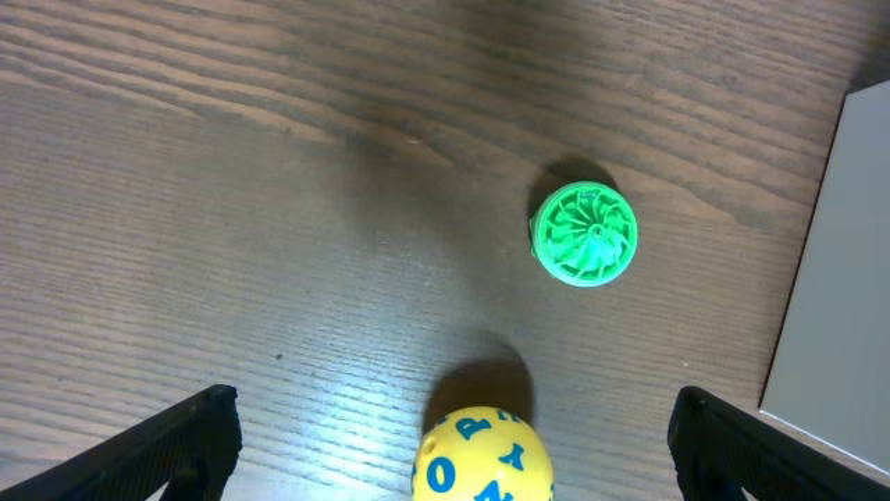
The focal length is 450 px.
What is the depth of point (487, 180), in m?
0.244
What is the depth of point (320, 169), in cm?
23.9
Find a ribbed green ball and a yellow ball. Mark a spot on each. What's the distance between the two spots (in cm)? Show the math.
Ribbed green ball: at (584, 234), depth ≈ 22.0 cm
Yellow ball: at (483, 457), depth ≈ 18.9 cm
Offset in the image plane ≈ 10.8 cm
Depth offset = 22.0 - 18.9 = 3.1 cm
Total distance = √(offset in the image plane² + depth offset²) = √(10.8² + 3.1²) = 11.2 cm
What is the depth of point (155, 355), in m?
0.236
